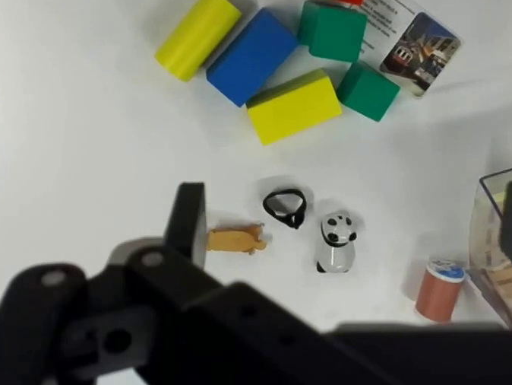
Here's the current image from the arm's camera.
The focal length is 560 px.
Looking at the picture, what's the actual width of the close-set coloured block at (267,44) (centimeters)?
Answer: 3.4
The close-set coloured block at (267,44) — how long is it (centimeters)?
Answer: 6.0
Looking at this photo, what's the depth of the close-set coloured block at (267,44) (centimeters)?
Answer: 35.9
